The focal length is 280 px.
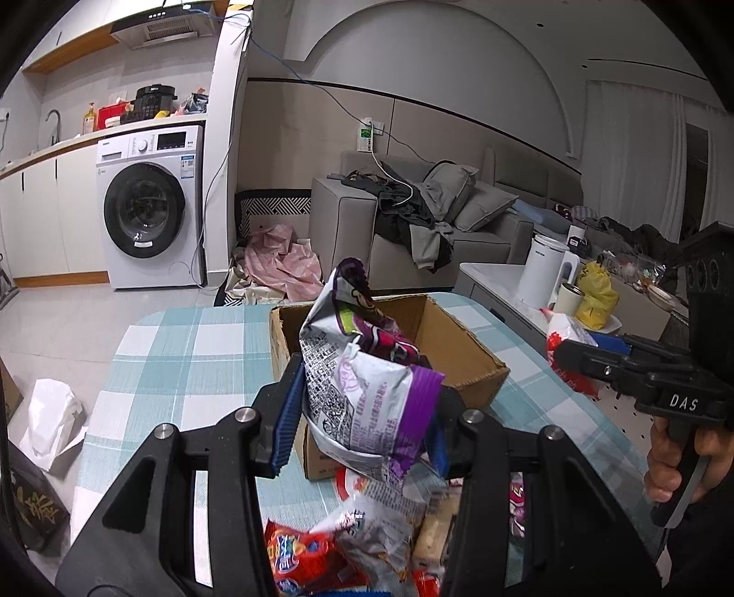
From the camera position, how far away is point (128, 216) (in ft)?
3.99

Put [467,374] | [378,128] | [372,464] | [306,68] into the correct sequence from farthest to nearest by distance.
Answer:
[378,128]
[306,68]
[467,374]
[372,464]

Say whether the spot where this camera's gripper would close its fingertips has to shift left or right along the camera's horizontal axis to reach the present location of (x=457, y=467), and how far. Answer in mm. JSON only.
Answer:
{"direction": "right", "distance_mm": 26}

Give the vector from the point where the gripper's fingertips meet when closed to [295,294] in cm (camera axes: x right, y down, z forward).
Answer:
(-38.6, -0.2, 155.4)

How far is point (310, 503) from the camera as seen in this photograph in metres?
0.25

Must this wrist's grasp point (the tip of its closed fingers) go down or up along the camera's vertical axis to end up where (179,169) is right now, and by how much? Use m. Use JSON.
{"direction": "up", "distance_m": 0.720}

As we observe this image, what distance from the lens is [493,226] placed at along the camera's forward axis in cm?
239.8

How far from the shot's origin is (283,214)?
2.42 meters

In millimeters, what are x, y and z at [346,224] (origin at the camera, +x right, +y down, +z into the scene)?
(-82, -385, 1673)

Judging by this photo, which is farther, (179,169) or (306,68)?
(306,68)

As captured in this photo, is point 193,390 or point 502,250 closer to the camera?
point 193,390

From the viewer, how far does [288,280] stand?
1.81 metres

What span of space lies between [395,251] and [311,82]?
69.17 inches

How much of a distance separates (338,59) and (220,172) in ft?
5.48

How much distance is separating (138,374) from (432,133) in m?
3.16

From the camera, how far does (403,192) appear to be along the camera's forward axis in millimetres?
1918

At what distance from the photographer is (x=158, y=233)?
1357 mm

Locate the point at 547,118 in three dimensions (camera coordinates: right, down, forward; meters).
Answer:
(2.856, -2.574, 2.998)

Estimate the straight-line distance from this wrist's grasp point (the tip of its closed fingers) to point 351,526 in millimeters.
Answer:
192

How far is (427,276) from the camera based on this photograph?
2.10m

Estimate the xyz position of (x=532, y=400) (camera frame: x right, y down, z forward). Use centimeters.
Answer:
(32.6, 21.1, 43.2)

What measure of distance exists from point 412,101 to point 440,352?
2896 millimetres

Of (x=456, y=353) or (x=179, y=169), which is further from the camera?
(x=179, y=169)

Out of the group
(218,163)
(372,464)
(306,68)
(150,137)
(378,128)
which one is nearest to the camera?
(372,464)

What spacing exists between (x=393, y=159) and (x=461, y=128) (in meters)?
1.02

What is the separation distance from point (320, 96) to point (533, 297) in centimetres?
236.8

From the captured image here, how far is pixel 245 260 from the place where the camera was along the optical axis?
6.363ft
